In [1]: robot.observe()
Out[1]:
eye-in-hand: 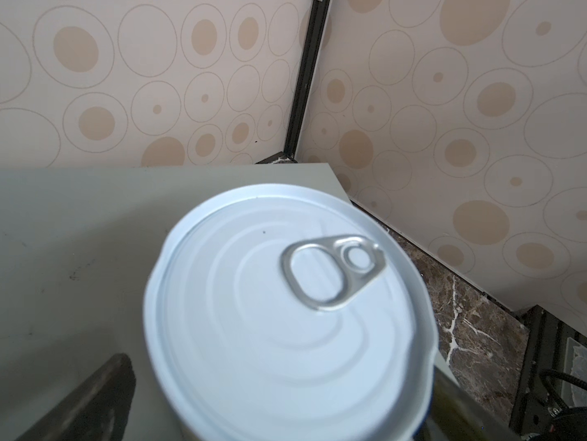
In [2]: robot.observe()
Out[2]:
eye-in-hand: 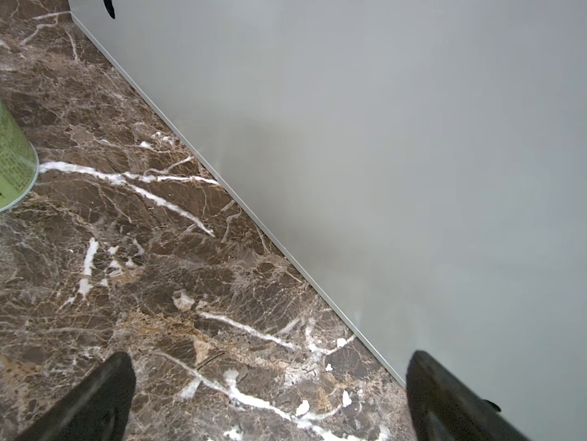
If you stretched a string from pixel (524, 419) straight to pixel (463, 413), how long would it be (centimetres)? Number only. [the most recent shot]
15.8

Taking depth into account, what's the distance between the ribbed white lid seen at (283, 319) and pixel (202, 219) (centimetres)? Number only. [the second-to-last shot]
3.9

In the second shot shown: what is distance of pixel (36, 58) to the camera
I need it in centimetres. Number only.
22.5

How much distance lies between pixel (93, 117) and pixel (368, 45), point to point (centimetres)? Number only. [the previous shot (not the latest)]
61.1

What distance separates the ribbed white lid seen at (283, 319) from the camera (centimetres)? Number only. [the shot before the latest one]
7.5

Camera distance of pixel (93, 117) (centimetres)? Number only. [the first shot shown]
44.0

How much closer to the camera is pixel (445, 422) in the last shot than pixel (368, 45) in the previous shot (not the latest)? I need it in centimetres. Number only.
59.0

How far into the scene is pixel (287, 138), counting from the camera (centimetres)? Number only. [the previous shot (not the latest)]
91.6

